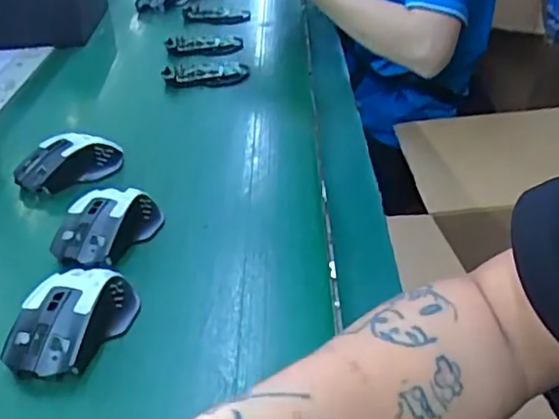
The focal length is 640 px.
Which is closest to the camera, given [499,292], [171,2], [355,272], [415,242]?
[499,292]

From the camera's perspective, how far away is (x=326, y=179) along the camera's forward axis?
63.2 cm

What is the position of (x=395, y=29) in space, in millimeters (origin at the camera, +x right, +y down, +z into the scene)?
(148, -228, 825)

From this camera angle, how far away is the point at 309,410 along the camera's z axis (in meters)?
0.301

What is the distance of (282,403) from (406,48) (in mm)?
630

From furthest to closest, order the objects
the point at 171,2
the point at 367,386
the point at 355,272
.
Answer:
the point at 171,2 > the point at 355,272 > the point at 367,386

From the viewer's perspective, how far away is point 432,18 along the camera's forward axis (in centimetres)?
81.6

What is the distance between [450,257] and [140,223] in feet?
1.437

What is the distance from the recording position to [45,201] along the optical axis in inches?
24.63

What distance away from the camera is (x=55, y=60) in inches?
35.65

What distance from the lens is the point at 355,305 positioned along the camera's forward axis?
1.620 feet

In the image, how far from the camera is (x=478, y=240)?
833 millimetres

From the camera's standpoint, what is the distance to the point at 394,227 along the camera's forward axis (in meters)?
0.814

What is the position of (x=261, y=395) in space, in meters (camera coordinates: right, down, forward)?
(-0.008, 0.088, 0.297)

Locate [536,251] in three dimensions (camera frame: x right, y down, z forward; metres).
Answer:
(0.128, 0.021, 0.322)

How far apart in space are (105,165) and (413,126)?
475mm

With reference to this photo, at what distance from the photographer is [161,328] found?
46.3cm

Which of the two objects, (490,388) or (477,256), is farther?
(477,256)

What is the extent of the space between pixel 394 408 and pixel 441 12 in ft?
2.020

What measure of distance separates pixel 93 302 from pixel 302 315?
0.154 meters

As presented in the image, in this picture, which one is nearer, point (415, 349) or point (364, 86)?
point (415, 349)

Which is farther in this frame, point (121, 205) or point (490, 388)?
point (121, 205)

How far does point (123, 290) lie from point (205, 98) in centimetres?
46.1
